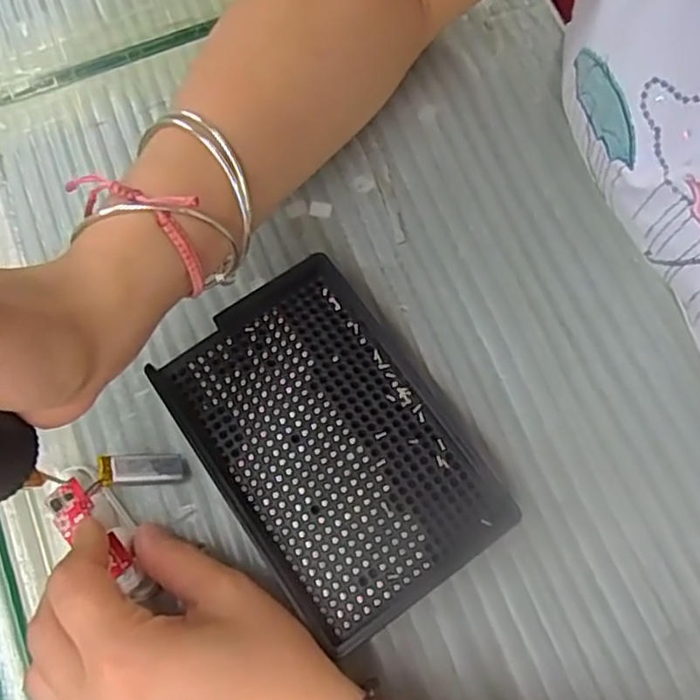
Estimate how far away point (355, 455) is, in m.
0.270
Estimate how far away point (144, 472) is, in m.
0.280
